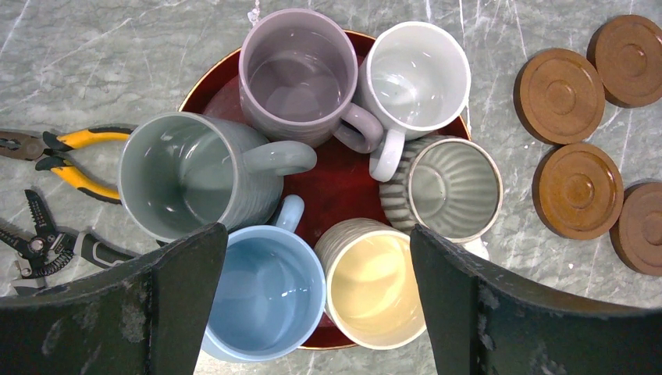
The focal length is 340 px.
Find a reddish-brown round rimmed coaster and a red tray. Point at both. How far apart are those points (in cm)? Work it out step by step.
Reddish-brown round rimmed coaster: at (635, 233), depth ≈ 38.6 cm
Red tray: at (336, 187), depth ≈ 34.1 cm
Gap across the image ≈ 35.1 cm
Depth gap = 38.6 - 34.1 = 4.5 cm
Distance = √(gap across the image² + depth gap²) = √(35.1² + 4.5²) = 35.4 cm
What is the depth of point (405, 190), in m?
0.273
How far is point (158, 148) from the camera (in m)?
0.254
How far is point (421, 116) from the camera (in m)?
0.306
